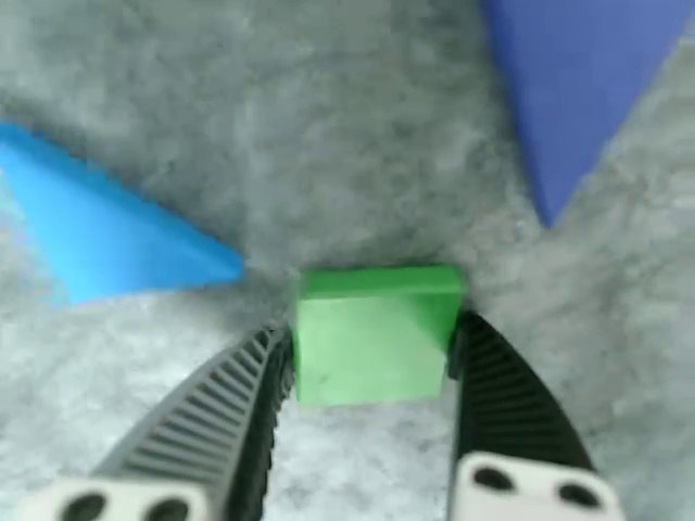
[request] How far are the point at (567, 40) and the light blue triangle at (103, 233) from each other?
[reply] About 0.088 meters.
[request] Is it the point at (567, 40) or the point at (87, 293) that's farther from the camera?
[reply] I think the point at (87, 293).
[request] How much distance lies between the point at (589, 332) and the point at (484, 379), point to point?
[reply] Close to 0.043 meters.
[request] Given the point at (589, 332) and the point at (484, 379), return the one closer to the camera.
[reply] The point at (484, 379) sits closer.
